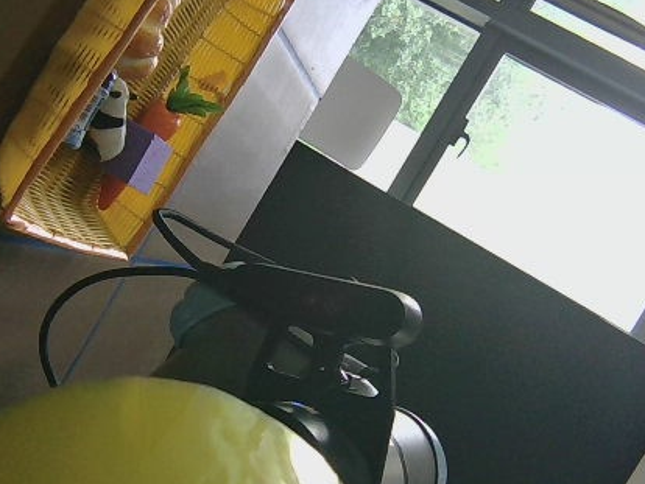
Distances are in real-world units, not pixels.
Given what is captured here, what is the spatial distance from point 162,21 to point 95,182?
225 millimetres

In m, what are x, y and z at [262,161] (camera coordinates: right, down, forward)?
(-0.111, -0.150, 1.339)

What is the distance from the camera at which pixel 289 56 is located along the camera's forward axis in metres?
1.165

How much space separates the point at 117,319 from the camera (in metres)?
1.118

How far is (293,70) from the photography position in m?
1.222

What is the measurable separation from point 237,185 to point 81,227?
527mm

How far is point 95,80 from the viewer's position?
608 mm

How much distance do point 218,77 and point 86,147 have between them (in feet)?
0.730

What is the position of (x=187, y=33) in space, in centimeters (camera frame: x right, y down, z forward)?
(-15.4, -23.9, 82.8)

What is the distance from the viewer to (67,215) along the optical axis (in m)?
0.769

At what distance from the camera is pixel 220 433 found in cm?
12.5

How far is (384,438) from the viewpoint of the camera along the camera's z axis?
0.372m

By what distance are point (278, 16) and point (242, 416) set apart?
0.821m

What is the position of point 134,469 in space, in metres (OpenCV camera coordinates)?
(-0.028, 0.033, 0.105)

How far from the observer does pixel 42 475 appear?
102 mm

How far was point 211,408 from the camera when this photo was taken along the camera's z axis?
0.438 ft

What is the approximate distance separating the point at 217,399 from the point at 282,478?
0.025 meters

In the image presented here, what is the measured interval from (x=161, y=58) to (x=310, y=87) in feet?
1.905
